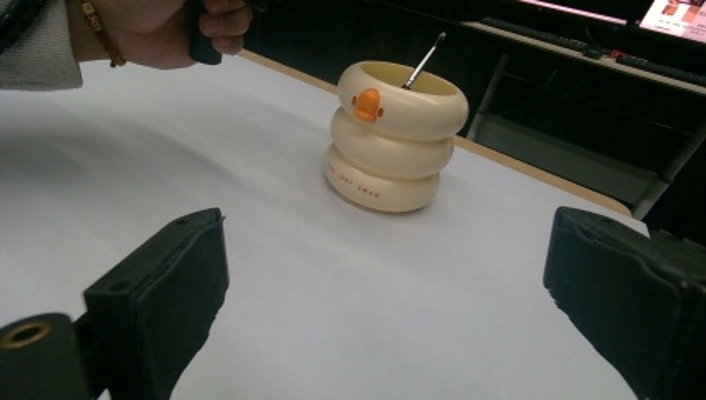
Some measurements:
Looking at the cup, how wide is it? 9.6 centimeters
